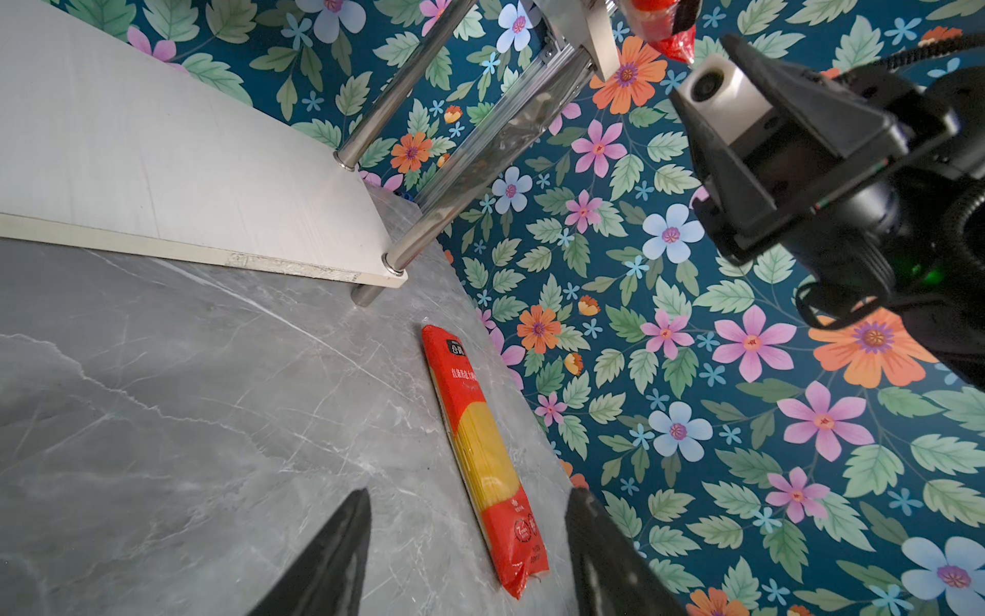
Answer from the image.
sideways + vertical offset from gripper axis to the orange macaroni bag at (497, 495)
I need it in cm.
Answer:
3.0 to the right, 24.3 down
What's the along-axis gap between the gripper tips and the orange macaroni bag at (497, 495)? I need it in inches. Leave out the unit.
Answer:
7.4
